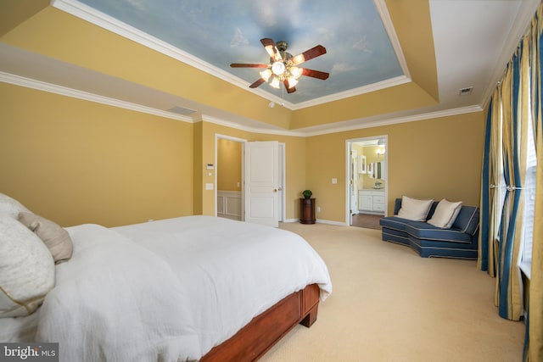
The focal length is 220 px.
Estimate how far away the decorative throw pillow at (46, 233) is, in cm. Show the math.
Edge pixels: (27, 211), (69, 259)
True size: about 33.8 cm
Size in the image = sqrt((69 - 27)^2 + (259 - 211)^2) = 64 px
Distance from the camera = focal length * true size / size in the image = 220 * 33.8 / 64 = 116.2 cm
